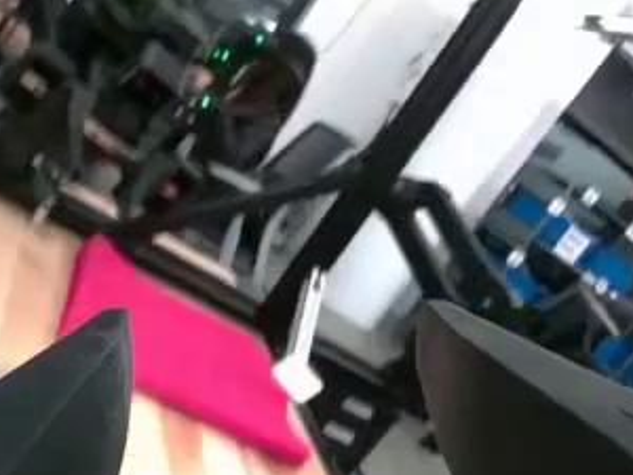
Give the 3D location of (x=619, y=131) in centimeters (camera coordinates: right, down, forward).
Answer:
(198.2, -71.0, 487.9)

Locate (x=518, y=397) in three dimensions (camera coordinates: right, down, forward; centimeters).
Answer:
(2.2, 1.8, 8.2)

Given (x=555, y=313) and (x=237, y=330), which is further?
(x=555, y=313)

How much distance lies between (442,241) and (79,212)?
0.53 m

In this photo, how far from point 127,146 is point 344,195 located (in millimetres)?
314

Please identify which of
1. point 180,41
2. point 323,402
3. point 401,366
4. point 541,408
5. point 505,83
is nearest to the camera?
point 541,408

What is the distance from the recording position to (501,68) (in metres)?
4.24

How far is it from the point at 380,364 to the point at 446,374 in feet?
2.98

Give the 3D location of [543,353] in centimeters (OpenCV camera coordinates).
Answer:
(2.8, 1.4, 9.1)

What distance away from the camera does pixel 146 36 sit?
59.7 cm

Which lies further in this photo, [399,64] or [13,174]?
[399,64]

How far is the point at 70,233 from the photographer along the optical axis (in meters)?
0.73

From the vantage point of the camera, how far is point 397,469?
348.1 centimetres

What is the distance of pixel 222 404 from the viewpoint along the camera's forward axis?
585mm

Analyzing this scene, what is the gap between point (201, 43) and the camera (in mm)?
604

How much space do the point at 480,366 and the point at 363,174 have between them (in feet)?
2.43

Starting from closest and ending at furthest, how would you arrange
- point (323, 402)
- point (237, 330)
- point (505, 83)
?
point (237, 330) < point (323, 402) < point (505, 83)

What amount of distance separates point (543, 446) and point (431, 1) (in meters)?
5.01

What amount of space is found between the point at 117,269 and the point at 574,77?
406.4cm

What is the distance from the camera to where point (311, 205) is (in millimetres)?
848

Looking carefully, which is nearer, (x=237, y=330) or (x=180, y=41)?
(x=180, y=41)

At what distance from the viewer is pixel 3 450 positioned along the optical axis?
59 mm

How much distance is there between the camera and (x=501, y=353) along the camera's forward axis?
89 mm
